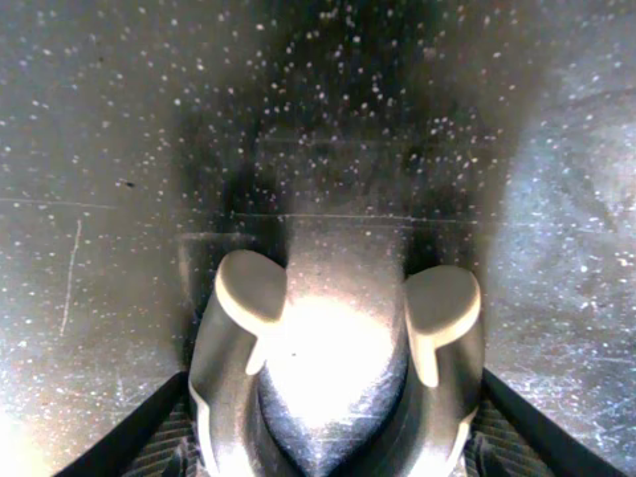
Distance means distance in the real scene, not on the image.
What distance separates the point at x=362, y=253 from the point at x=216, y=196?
~0.027 metres

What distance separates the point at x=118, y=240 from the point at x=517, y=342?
~0.081 metres

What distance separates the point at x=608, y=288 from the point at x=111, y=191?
~0.092 metres

